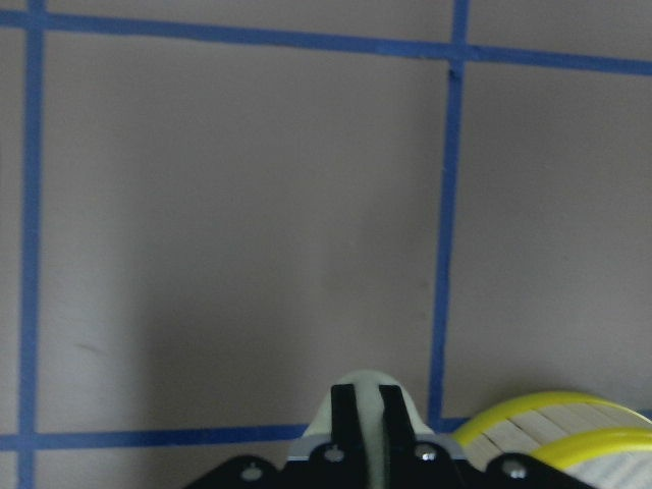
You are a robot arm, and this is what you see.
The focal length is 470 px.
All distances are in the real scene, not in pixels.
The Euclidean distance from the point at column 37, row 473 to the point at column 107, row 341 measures 8.5 centimeters.
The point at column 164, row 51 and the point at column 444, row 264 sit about 20.8 centimeters from each other.
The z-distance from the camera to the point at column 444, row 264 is 29.6 centimeters.
